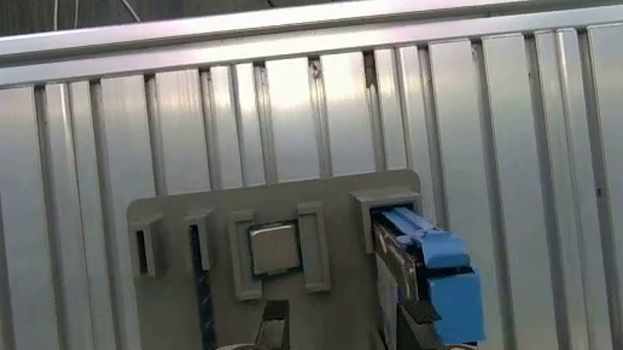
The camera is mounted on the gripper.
Width of the small square processor chip please.
3.1 cm

Looking at this photo, is the grey holder or the disk farther from where the picture was taken?
The grey holder

Range to the small square processor chip?
32.6 cm

depth from camera for the straight edge rail
34.8 cm

What's the distance between the small square processor chip at [272, 249] and the straight edge rail at [295, 23]?
16.1 cm

